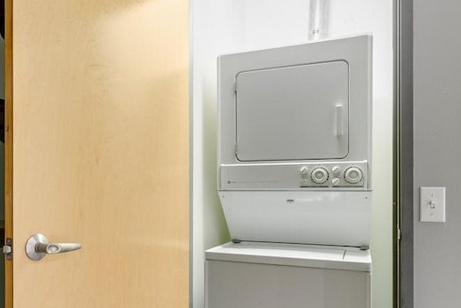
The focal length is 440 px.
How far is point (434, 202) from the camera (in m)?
1.416
